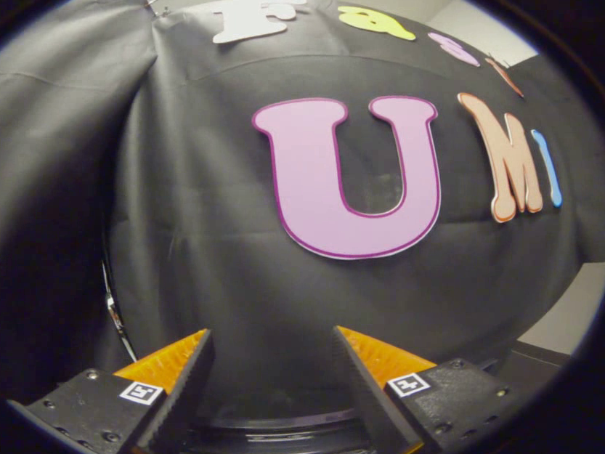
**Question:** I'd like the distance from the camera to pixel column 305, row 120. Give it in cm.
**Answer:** 35.2cm

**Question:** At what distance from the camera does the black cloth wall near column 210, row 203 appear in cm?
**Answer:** 35.4cm

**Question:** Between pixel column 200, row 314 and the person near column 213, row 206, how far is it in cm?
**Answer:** Not visible

